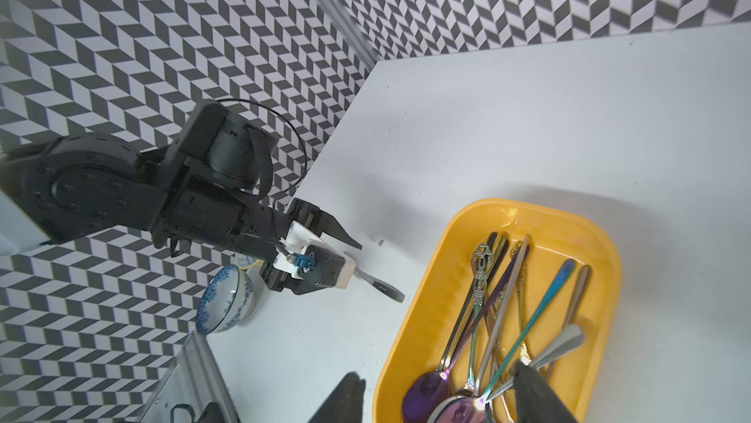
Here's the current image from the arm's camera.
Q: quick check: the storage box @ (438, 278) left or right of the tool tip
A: Right, I think.
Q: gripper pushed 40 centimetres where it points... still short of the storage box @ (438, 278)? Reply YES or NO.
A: NO
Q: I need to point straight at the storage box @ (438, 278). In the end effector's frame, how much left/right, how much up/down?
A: You'd move 2.0 centimetres right and 10.2 centimetres down.
